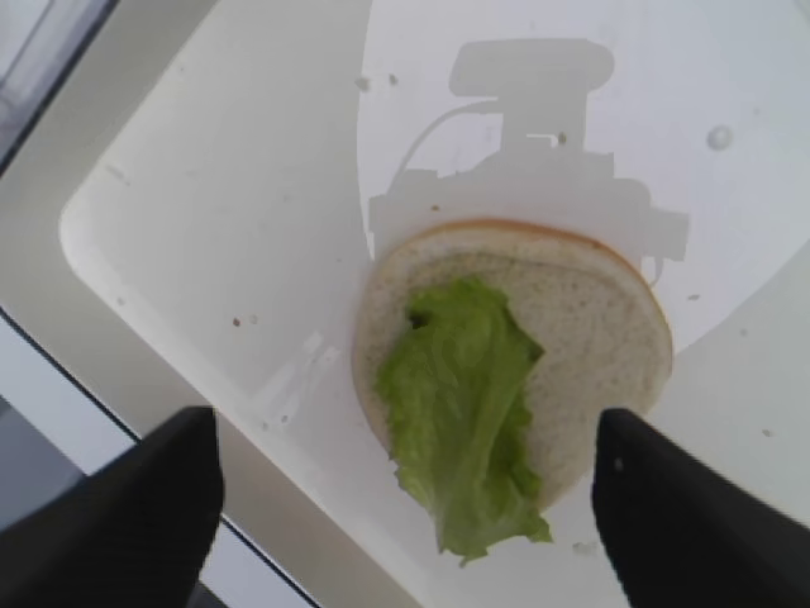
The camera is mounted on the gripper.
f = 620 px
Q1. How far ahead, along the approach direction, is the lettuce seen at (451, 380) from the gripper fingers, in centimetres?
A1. 4.6

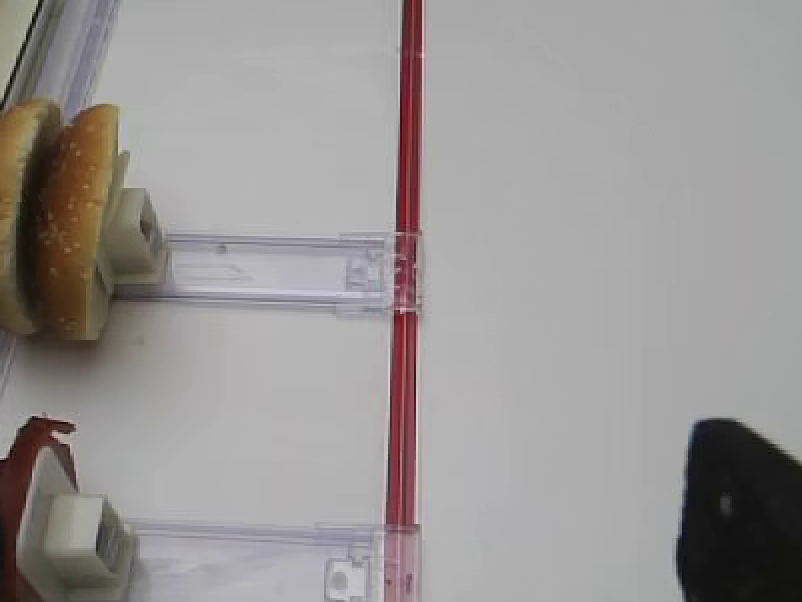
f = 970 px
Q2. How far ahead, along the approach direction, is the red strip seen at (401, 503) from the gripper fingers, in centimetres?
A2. 19.1

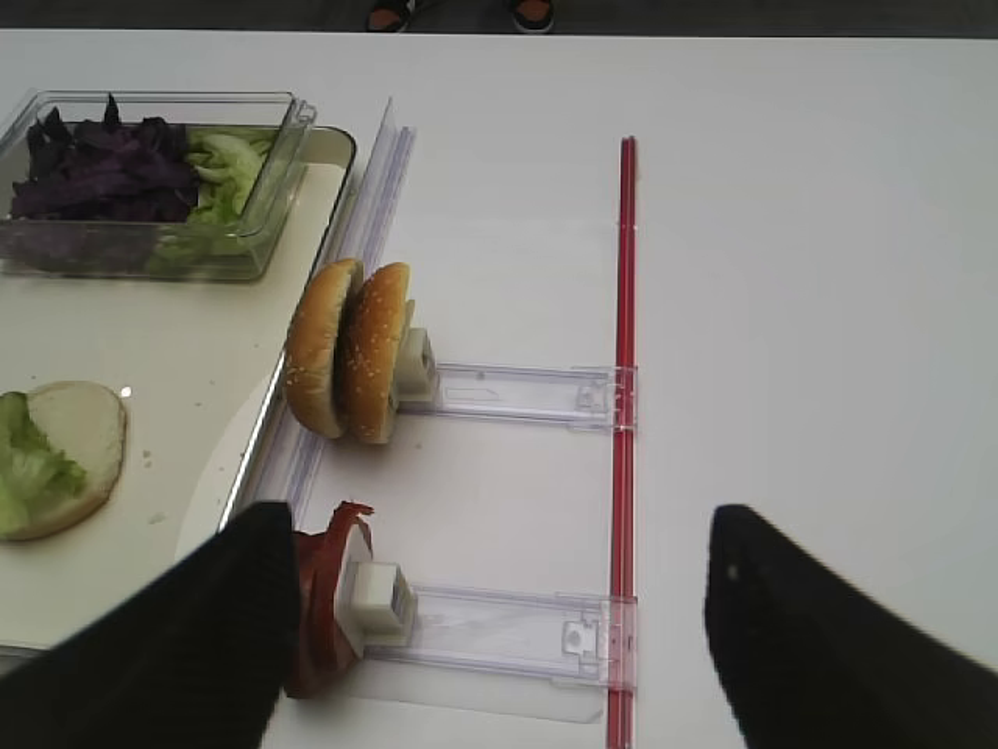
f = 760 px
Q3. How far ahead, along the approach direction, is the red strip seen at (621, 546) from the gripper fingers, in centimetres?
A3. 20.2

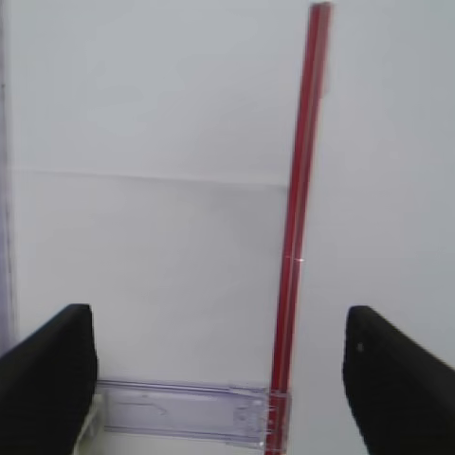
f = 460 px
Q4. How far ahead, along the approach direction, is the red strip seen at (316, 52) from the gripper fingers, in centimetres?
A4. 14.4

